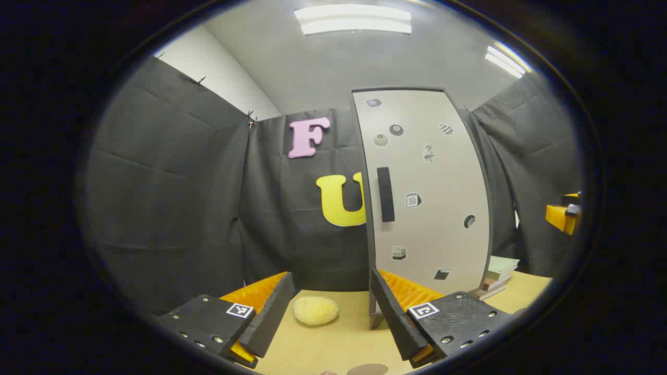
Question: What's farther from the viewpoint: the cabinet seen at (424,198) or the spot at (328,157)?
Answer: The spot at (328,157)

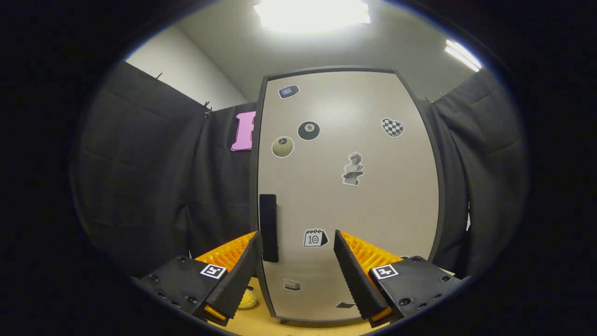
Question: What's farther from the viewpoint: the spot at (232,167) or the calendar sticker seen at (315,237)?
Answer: The spot at (232,167)

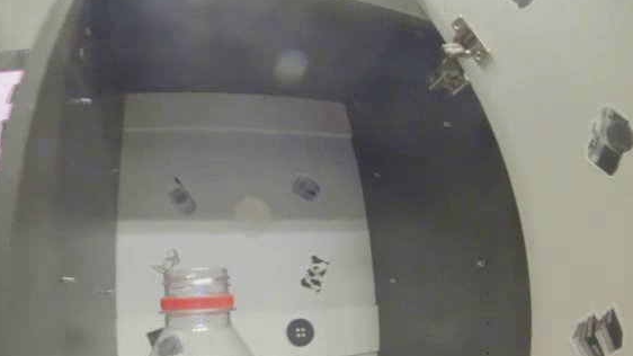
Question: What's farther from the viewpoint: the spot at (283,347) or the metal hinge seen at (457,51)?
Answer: The spot at (283,347)

